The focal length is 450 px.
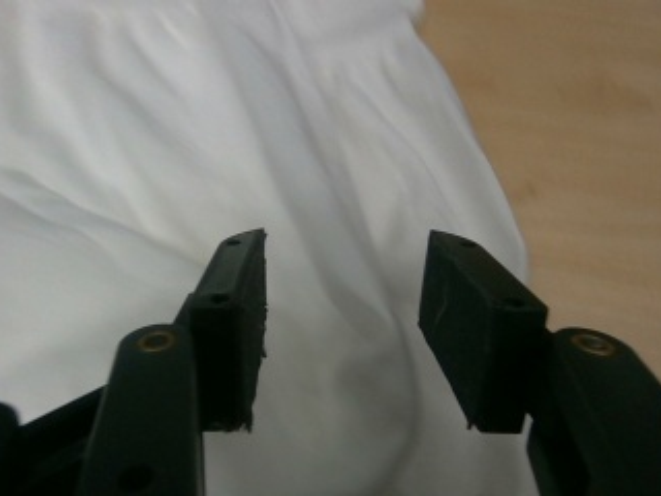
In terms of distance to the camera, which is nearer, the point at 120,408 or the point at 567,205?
the point at 120,408

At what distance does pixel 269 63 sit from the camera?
231 mm

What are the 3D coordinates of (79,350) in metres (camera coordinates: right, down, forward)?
(-0.089, 0.036, 0.152)

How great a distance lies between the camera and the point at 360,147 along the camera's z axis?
19.9 cm

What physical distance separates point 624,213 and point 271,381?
0.149 metres

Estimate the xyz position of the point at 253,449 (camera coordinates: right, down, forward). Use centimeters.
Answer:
(-2.4, 6.3, 13.9)

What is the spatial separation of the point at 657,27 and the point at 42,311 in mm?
316

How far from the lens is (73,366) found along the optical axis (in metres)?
0.149

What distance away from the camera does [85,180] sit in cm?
18.9

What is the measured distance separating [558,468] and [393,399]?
0.271 feet

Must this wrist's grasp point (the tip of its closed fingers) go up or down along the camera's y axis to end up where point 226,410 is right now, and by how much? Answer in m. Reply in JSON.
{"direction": "down", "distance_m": 0.020}

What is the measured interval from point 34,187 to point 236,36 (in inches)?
5.18

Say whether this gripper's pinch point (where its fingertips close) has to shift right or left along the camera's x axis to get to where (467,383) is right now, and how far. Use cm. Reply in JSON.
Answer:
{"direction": "right", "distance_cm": 2.4}

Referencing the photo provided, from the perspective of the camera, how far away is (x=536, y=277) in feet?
0.547

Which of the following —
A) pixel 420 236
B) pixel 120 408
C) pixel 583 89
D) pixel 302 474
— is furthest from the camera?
pixel 583 89

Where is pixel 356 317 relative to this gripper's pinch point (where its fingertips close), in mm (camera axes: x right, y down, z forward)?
(8, 16, 46)

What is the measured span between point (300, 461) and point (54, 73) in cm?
22.9

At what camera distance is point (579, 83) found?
21.9 centimetres

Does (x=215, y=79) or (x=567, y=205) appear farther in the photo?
(x=215, y=79)

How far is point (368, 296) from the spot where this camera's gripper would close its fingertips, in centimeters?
5.2

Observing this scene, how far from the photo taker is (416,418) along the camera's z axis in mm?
144

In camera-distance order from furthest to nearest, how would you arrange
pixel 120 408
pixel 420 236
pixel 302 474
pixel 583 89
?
pixel 583 89 > pixel 420 236 > pixel 302 474 > pixel 120 408

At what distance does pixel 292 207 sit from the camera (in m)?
0.183

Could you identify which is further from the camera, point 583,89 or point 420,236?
point 583,89

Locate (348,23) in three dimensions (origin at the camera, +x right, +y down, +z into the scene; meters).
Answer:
(0.009, -0.123, 0.247)

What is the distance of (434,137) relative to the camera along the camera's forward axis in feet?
0.663
